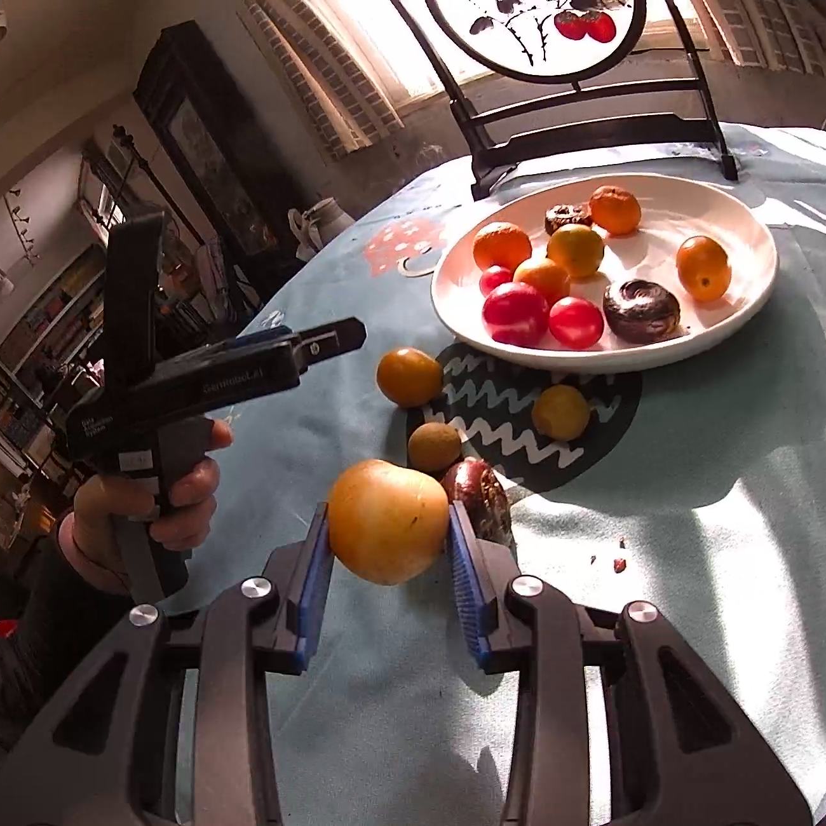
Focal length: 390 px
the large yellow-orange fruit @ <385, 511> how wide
Approximately 3.7 centimeters.
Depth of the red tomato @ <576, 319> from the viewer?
About 18.6 centimeters.
